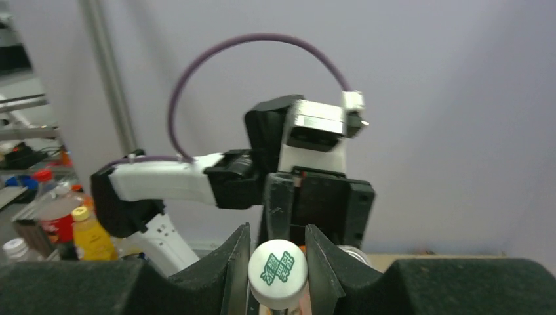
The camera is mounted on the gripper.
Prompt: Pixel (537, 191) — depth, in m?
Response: ~0.726 meters.

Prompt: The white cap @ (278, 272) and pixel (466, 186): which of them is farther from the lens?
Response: Pixel (466, 186).

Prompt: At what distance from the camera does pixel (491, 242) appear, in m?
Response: ~0.819 meters.

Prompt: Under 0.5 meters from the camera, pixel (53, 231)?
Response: Nope.

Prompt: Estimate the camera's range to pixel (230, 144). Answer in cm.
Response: ~72.4 centimeters.

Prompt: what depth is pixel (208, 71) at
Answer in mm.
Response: ~646 millimeters.

